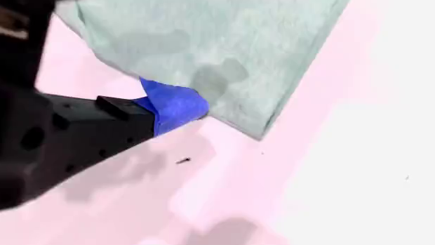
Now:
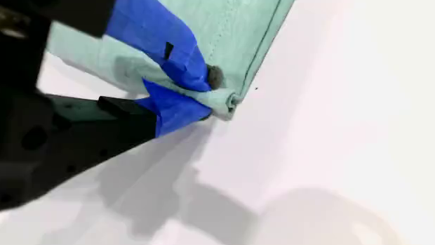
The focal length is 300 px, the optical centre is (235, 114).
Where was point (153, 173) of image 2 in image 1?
[166, 179]
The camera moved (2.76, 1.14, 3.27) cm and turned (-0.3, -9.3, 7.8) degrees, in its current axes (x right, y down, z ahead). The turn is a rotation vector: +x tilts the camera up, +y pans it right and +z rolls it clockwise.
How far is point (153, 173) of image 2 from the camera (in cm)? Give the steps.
Match in image 1: (166, 179)
Lens distortion: too large to triangulate
Depth ≈ 11.7 cm
